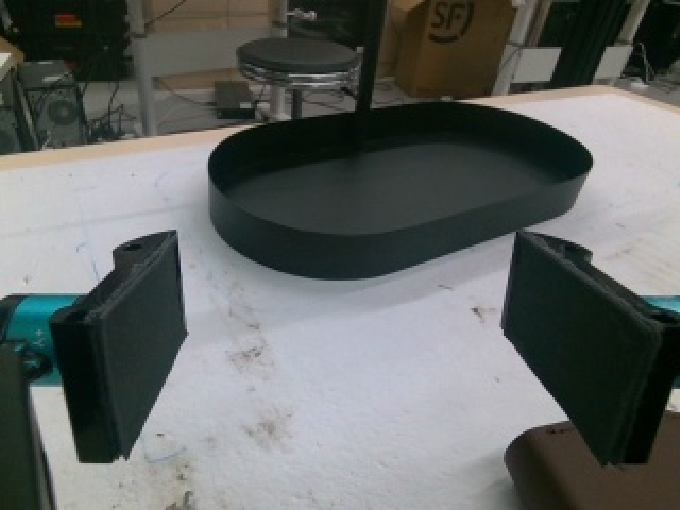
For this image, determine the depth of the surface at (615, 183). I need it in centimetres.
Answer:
39.5 cm
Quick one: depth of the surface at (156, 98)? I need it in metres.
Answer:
2.244 m
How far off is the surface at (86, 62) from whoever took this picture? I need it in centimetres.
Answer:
228.3 cm
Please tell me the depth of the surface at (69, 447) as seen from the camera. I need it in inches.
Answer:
6.2 in
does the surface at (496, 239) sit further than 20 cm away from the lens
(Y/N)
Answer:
Y
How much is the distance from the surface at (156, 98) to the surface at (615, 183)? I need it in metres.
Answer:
2.294 m
